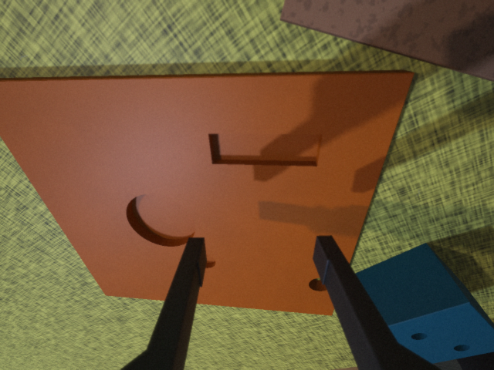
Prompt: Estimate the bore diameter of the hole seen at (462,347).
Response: 0.01 metres

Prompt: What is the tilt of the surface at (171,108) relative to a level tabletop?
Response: 0 deg

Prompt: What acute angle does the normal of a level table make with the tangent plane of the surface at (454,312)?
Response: 89 deg

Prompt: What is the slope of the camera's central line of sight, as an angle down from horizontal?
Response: 56 deg

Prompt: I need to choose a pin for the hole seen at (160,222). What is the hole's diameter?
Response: 0.05 metres

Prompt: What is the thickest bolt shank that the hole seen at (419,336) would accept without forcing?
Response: 0.01 metres

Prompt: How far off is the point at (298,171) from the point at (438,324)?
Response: 0.13 metres

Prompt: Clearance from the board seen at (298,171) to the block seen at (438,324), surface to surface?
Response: 0.01 metres

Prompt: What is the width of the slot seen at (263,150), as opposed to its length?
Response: 0.02 metres

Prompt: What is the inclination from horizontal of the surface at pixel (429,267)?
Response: 90 deg

